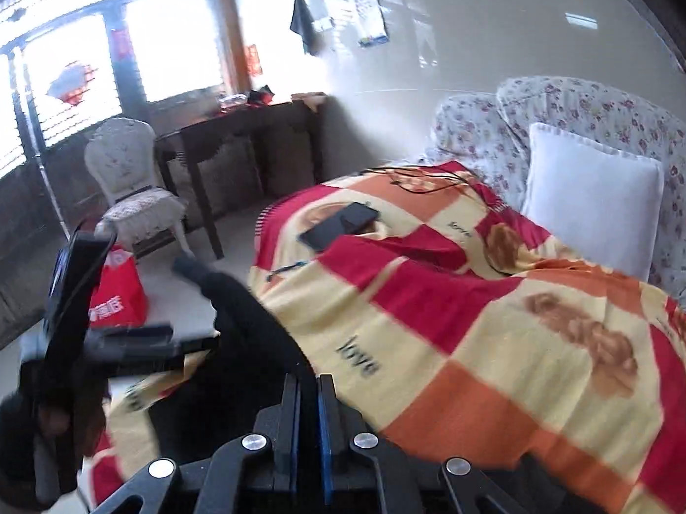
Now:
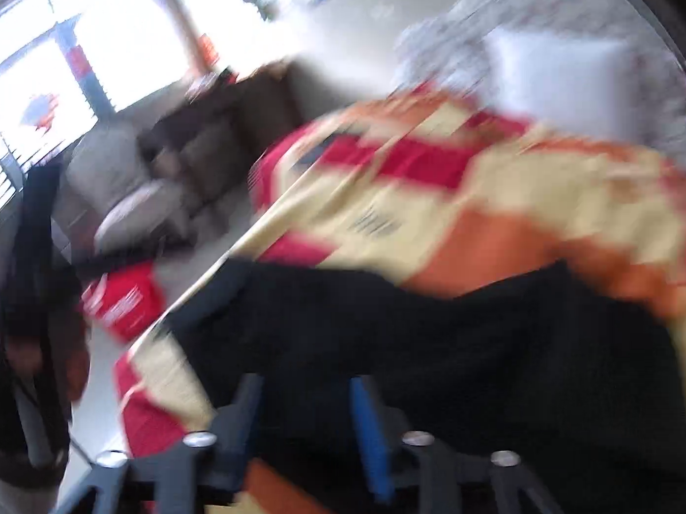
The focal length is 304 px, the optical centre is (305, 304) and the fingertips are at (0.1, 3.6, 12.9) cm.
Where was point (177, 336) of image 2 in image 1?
[152, 417]
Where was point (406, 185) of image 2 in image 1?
[397, 324]
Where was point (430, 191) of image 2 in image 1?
[421, 338]
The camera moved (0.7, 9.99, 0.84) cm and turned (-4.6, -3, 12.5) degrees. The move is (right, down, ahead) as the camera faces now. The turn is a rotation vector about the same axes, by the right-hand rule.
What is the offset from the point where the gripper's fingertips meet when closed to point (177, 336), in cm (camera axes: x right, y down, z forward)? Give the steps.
Same point in image 1: (152, 417)
Lens distortion: too large to triangulate
Depth ≈ 25.4 cm
Right of the camera ≈ -11.4 cm
Down from the camera ≈ 2.9 cm
From the fingertips = (right, down, depth) − fingertips = (-11.4, 2.9, 25.4) − (0.1, 3.6, 12.9) = (-11.5, -0.7, 12.5) cm
Would the fingertips close on that exact spot? no
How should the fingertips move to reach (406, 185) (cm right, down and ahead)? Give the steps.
Same point in image 1: (397, 324)
Lens distortion: too large to triangulate
Depth ≈ 29.7 cm
Right of the camera ≈ 11.0 cm
Down from the camera ≈ -12.8 cm
From the fingertips = (right, down, depth) − fingertips = (11.0, -12.8, 29.7) − (0.1, 3.6, 12.9) = (10.9, -16.4, 16.8) cm
Would the fingertips close on that exact spot? no
